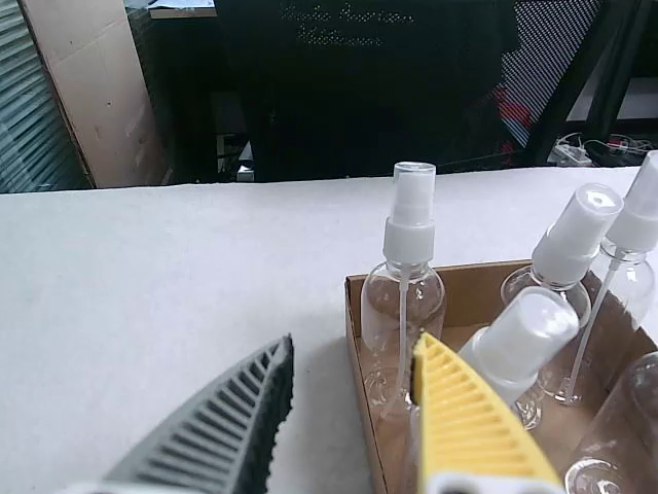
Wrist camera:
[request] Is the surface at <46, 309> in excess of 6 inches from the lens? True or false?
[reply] true
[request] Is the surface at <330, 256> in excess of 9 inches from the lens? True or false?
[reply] true
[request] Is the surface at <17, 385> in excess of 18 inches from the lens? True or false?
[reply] false
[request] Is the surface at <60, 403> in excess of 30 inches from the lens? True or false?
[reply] false
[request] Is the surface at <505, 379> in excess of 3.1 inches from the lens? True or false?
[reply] true
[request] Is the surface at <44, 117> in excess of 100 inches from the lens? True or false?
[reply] false
